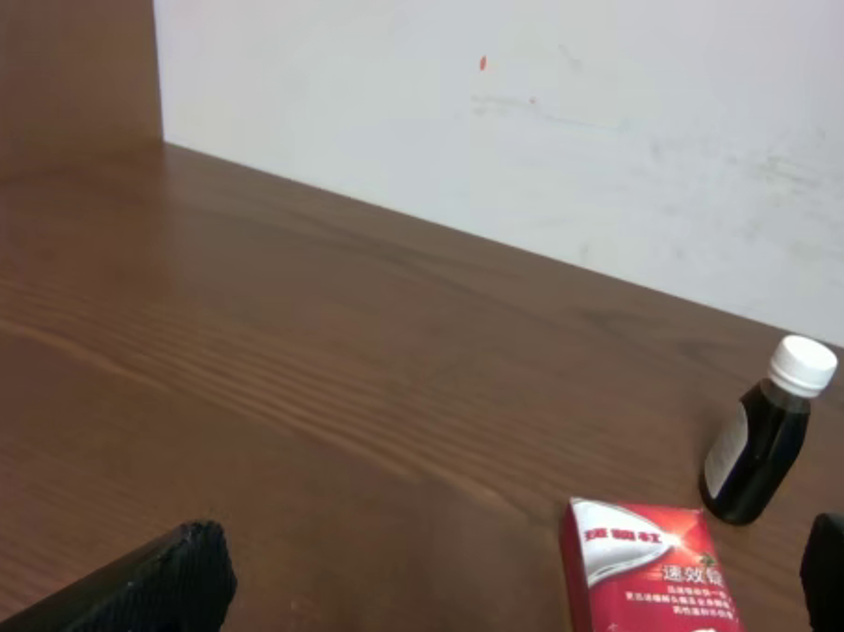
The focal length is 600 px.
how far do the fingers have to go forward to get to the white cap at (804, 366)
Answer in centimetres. around 19.9 cm
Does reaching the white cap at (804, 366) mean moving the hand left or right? right
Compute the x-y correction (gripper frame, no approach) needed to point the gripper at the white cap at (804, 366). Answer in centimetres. right: 15.4 cm, then down: 7.7 cm
